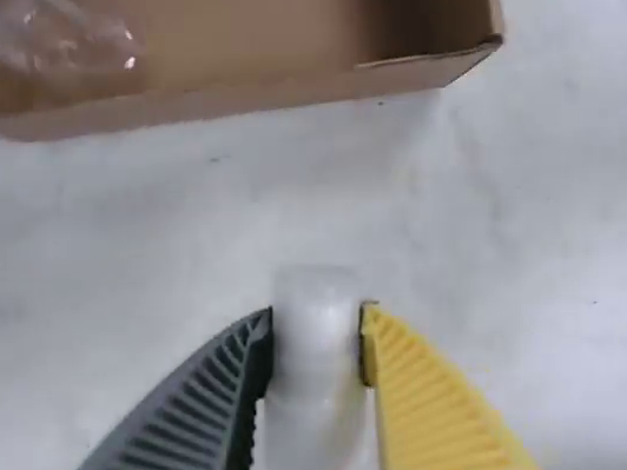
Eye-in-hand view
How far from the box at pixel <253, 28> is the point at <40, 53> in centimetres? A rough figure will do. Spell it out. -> Eight centimetres
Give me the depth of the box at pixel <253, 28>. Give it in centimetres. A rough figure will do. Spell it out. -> Twenty-one centimetres
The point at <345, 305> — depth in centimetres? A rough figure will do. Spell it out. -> Twelve centimetres
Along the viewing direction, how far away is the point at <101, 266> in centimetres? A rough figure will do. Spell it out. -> Twenty centimetres
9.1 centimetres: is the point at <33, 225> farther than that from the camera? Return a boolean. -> True
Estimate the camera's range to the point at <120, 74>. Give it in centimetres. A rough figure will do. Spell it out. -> Twenty centimetres
